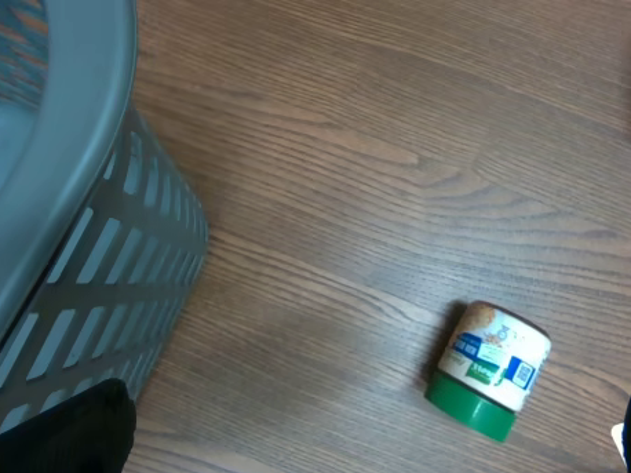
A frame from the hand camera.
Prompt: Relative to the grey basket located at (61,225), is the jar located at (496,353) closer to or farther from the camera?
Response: Farther

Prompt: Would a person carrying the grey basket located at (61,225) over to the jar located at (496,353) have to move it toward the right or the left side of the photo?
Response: Right

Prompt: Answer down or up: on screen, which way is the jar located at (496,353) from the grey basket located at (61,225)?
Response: Down

